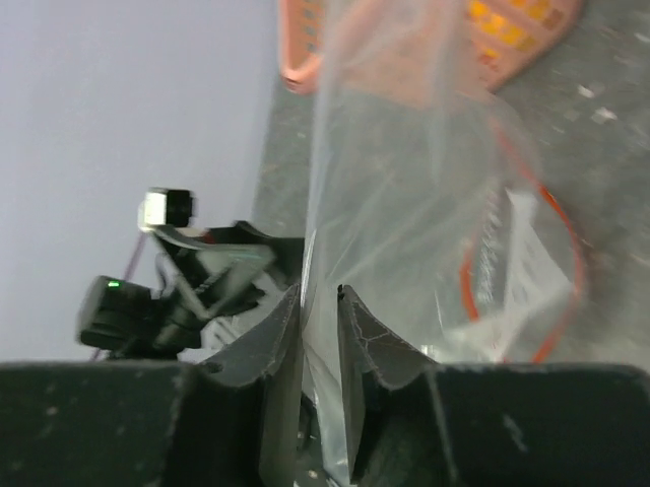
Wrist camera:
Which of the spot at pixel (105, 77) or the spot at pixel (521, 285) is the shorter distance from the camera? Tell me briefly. Going with the spot at pixel (521, 285).
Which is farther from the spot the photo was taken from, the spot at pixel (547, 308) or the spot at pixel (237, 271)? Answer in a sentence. The spot at pixel (237, 271) lies farther out.
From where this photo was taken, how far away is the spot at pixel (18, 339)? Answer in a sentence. I'd estimate 66.8 cm.
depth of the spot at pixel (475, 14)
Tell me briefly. Close to 26.7 cm.
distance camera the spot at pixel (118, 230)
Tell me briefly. Around 72.7 cm.
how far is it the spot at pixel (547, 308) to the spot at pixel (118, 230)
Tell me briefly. About 70.3 cm apart.
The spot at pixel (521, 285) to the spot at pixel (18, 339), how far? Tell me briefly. Around 77.6 cm, point to point.
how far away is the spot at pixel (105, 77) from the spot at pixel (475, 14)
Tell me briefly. ~65.3 cm
